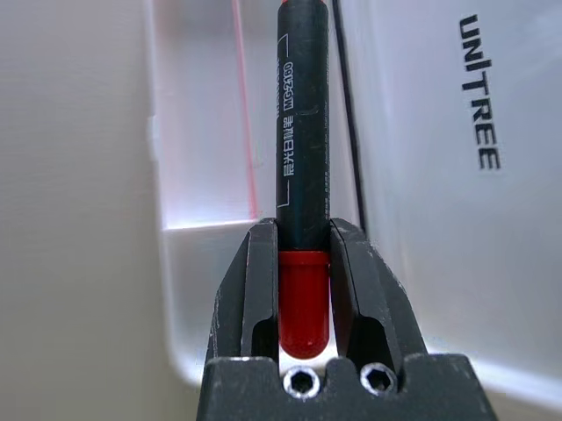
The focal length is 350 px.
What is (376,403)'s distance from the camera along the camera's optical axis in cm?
5.4

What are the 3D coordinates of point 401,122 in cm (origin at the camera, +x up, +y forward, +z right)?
(3.5, 13.5, 4.9)

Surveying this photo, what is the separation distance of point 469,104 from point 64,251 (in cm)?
16.4

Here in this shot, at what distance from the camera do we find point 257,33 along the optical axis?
160 mm

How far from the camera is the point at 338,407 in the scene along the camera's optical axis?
2.12 inches

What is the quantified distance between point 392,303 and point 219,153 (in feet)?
0.330

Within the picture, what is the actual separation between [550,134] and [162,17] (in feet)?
0.523

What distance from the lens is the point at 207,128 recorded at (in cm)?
15.4

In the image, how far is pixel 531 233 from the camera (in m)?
0.091

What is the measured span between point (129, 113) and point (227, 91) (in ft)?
0.149

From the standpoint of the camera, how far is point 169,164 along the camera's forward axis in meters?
0.151

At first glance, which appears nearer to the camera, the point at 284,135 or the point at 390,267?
the point at 284,135

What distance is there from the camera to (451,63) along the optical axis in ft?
0.376

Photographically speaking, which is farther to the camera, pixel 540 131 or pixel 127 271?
pixel 127 271

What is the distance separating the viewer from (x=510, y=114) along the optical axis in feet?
0.317

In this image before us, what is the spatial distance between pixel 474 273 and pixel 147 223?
0.126 meters

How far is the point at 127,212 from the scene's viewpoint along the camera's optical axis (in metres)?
0.149

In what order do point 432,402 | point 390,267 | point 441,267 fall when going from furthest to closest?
point 390,267 → point 441,267 → point 432,402

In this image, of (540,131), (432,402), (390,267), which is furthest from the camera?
(390,267)

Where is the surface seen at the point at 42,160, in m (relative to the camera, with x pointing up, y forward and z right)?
(0.022, 0.149, -0.102)

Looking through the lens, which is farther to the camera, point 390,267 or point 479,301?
point 390,267

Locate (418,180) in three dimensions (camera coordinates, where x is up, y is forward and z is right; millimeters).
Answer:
(11, 128, 53)

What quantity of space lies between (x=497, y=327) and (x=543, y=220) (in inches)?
1.33
